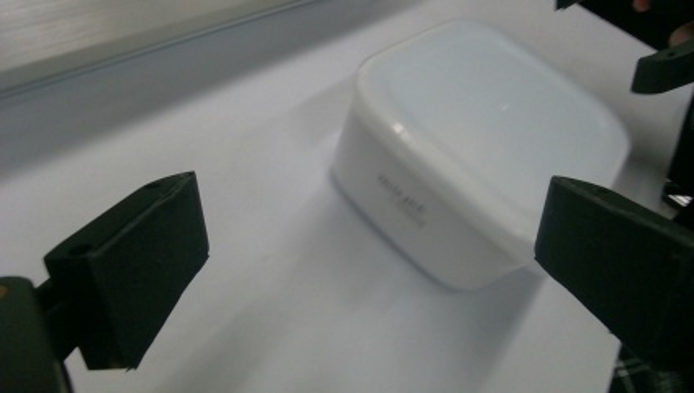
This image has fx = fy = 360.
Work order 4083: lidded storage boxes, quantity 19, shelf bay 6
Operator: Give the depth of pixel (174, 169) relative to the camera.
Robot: approx. 0.173 metres
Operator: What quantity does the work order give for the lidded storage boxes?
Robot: The work order gives a quantity of 19 boxes.
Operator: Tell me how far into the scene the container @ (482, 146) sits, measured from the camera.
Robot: approx. 0.144 metres
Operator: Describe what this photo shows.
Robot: A white box with rounded corners and a lid sits on a pale, smooth surface, with some small, blurry dark print on its side. Two dark gripper fingers reach in from the left and right edges. The picture is slightly blurred, and there are more dark shapes at the upper right.
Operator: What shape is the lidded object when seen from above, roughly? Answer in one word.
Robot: Square
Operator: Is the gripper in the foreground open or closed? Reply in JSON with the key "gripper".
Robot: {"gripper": "open"}
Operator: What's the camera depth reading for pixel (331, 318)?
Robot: approx. 0.155 metres
